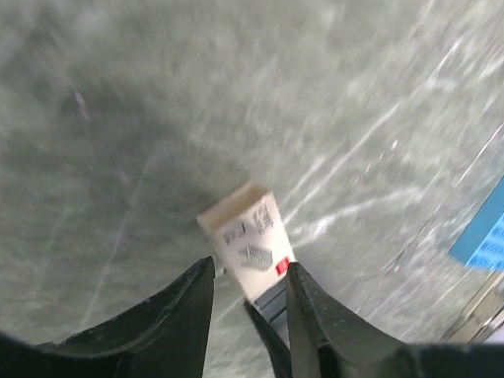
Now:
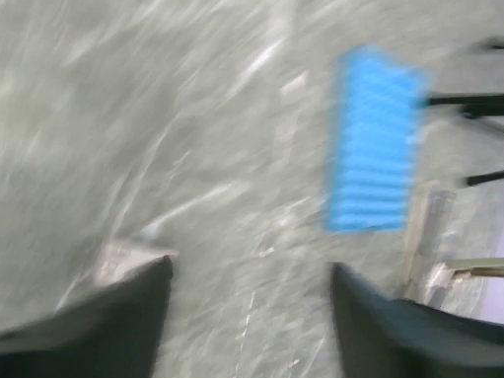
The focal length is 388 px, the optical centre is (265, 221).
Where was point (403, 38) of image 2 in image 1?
out of view
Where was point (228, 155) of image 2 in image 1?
[425, 156]
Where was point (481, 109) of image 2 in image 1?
out of view
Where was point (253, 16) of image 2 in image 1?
out of view
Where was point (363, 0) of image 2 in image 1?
out of view
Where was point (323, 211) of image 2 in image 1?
[456, 236]
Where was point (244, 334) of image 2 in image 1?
hidden
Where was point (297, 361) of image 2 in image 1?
hidden
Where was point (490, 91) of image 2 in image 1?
out of view
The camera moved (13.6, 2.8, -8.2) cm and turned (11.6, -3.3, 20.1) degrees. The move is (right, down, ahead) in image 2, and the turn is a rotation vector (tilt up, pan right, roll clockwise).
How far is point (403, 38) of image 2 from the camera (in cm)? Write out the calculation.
Same point in image 1: out of view, so can't triangulate
Depth: about 45.5 cm
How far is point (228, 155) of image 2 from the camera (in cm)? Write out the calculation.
Same point in image 1: (425, 156)
Lens distortion: small
Corrected for the turn = (425, 156) rotated by (-11.6, 3.3, -20.1) degrees = (428, 178)
Parallax in x = 428 - 228 = 200 px
Pixels from centre = 428 - 265 = 163 px
Depth = (focal length * move right - pixels from centre * move ahead) / parallax = (388 * 13.6 - 163 * (-8.2)) / 200 = (5276.8 - (-1336.6)) / 200 = 6613.4 / 200 = 33.1 cm
